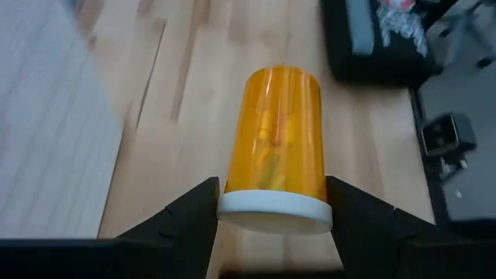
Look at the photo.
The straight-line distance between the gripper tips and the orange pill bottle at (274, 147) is 2.8 cm.
